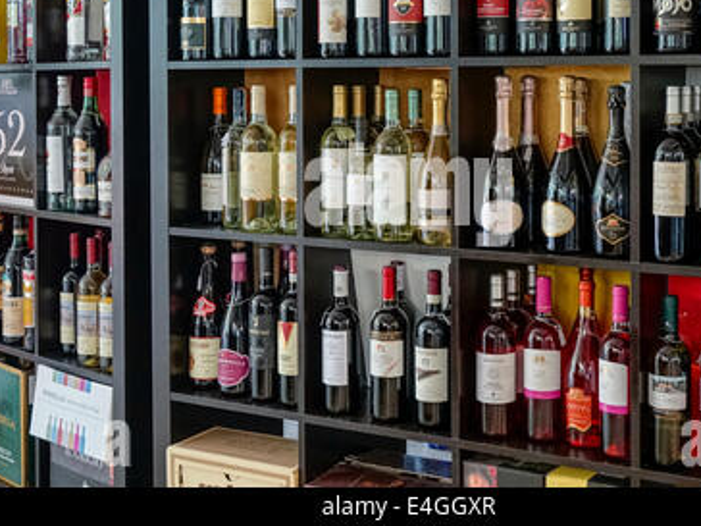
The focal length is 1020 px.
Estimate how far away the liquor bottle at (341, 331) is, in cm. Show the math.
Edge pixels: (339, 265), (342, 415)
Actual size ≈ 33.3 cm
Size in the image = sqrt((342 - 339)^2 + (415 - 265)^2) = 150 px
Depth = focal length * actual size / size in the image = 1020 * 33.3 / 150 = 226.4 cm
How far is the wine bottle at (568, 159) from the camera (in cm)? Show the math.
Edge pixels: (572, 76), (563, 254)
Actual size ≈ 35.9 cm
Size in the image = sqrt((572 - 563)^2 + (254 - 76)^2) = 178 px
Depth = focal length * actual size / size in the image = 1020 * 35.9 / 178 = 205.7 cm
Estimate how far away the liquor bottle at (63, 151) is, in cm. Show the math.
Edge pixels: (63, 74), (56, 210)
Actual size ≈ 36.9 cm
Size in the image = sqrt((63 - 56)^2 + (210 - 74)^2) = 136 px
Depth = focal length * actual size / size in the image = 1020 * 36.9 / 136 = 276.8 cm
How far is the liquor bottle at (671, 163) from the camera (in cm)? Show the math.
Edge pixels: (676, 85), (670, 262)
Actual size ≈ 33.1 cm
Size in the image = sqrt((676 - 670)^2 + (262 - 85)^2) = 177 px
Depth = focal length * actual size / size in the image = 1020 * 33.1 / 177 = 190.7 cm
